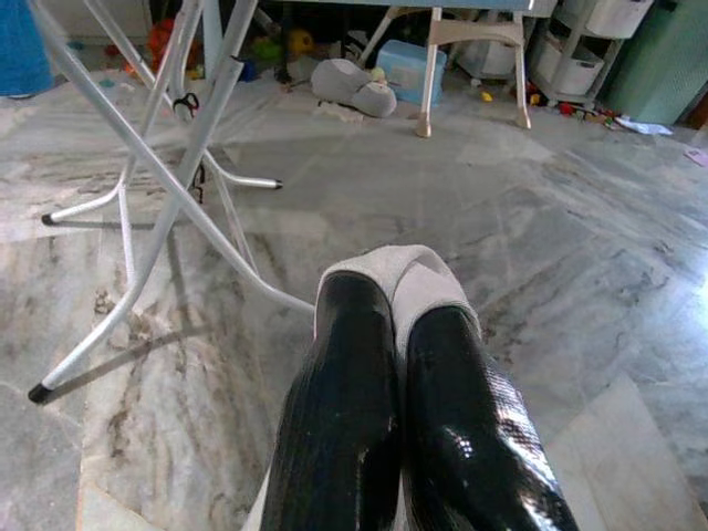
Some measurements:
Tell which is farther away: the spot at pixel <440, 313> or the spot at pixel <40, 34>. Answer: spot at pixel <40, 34>
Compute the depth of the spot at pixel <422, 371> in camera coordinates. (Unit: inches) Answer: 2.5
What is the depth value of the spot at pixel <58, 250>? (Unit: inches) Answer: 40.6
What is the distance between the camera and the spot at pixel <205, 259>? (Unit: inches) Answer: 42.3
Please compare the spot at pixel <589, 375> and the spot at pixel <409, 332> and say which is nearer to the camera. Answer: spot at pixel <409, 332>
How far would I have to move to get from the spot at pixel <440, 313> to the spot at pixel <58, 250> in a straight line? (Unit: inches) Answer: 47.0
